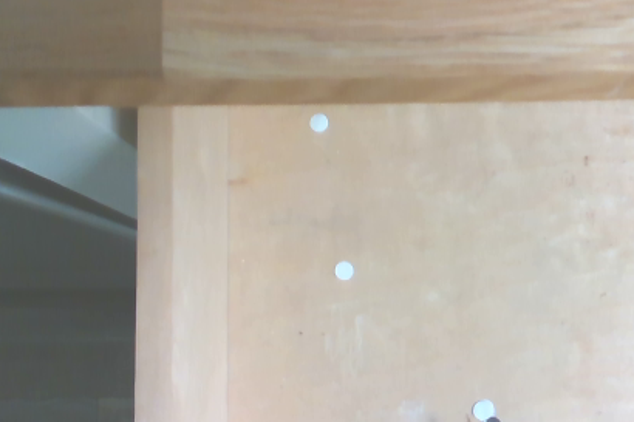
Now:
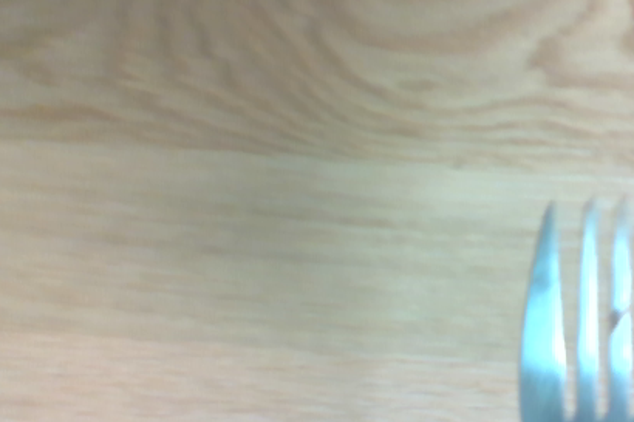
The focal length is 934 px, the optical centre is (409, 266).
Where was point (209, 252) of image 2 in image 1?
out of view
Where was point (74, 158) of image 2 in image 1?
out of view
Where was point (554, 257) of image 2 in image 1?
out of view
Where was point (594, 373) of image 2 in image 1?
out of view
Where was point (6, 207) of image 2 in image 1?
out of view
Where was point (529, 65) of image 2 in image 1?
out of view
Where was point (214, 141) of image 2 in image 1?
out of view
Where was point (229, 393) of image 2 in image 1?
out of view
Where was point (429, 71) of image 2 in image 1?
out of view
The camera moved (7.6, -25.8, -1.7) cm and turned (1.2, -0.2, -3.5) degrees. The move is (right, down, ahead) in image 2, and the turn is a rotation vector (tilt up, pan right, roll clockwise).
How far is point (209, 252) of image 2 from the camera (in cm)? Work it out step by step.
Match in image 1: out of view, so can't triangulate
Estimated depth ≈ 25.5 cm
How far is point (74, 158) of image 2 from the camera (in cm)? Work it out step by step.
Match in image 1: out of view, so can't triangulate
Estimated depth ≈ 25.8 cm
